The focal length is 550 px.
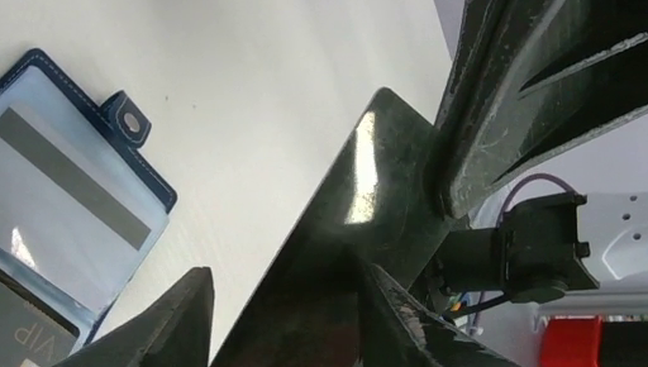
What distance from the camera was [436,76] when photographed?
66.0 centimetres

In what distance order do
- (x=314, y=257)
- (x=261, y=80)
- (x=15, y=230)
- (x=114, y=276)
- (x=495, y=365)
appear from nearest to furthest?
(x=495, y=365)
(x=314, y=257)
(x=15, y=230)
(x=114, y=276)
(x=261, y=80)

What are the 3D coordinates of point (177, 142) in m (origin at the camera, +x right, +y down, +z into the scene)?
(-0.083, -0.023, 0.306)

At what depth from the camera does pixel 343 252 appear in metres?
0.136

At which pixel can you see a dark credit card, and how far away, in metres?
(342, 266), 0.136 metres

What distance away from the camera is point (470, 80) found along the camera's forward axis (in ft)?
0.493

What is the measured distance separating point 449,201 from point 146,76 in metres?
0.206

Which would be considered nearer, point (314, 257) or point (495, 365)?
point (495, 365)

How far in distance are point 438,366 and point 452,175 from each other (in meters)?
0.077

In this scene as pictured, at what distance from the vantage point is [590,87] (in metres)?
0.171

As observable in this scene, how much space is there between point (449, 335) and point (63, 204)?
0.639 ft

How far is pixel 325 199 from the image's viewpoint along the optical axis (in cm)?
13.3

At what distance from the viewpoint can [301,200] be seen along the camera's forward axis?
39.7cm

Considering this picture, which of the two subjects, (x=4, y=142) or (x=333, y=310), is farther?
(x=4, y=142)

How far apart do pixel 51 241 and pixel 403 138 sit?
16.4 cm

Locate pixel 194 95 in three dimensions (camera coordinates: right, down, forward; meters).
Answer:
(-0.077, -0.052, 0.322)

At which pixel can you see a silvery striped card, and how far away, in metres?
(46, 198), 0.225 metres

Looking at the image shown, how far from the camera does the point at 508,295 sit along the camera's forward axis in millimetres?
510

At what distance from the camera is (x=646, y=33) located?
157 millimetres
